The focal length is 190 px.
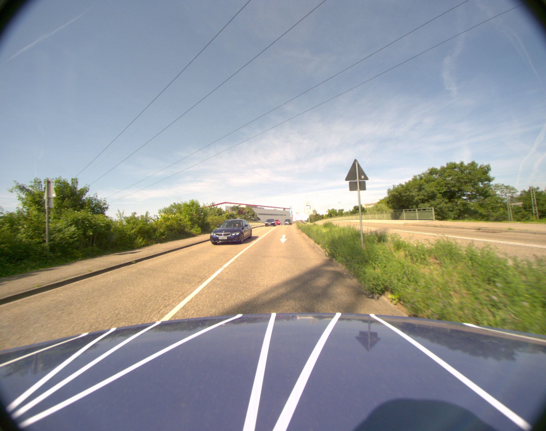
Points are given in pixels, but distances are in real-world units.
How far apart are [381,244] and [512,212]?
72.2m

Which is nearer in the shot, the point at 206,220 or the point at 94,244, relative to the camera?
the point at 94,244

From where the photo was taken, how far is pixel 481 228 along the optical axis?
10.6 m

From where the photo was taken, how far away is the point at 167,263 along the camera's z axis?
726 cm

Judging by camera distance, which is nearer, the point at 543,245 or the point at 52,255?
the point at 543,245

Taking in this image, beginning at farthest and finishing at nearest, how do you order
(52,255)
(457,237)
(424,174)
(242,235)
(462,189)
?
(424,174) > (462,189) > (242,235) > (457,237) > (52,255)

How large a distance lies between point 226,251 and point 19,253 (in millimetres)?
6550

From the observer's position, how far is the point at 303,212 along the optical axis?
2095 cm

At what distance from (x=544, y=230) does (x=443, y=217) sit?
517 inches

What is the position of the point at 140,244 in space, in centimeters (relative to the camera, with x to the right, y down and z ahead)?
(-754, 152, 1085)

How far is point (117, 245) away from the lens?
9.59 m

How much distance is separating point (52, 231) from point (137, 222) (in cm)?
453

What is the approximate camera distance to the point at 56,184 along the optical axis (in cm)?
1495

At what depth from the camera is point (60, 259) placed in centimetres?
717

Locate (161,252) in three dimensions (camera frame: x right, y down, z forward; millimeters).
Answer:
(-5398, 1659, 9167)

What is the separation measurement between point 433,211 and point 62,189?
33507mm

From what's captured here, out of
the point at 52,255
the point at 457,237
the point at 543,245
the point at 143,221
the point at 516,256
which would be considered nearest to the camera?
the point at 516,256

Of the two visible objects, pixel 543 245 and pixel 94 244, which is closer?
pixel 543 245

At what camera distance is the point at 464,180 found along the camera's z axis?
18.7m

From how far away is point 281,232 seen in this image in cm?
1904

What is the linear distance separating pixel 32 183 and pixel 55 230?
14149 millimetres

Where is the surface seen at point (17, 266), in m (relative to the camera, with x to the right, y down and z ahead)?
(-8.11, 1.56, 6.07)

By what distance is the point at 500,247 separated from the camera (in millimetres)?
6076
